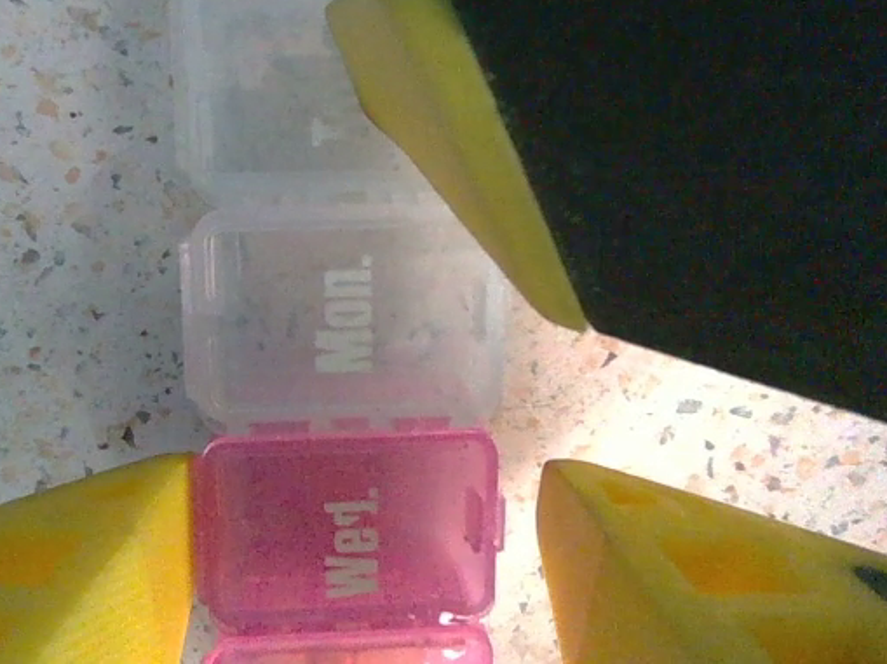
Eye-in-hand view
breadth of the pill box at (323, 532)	26 millimetres
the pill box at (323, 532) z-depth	87 millimetres
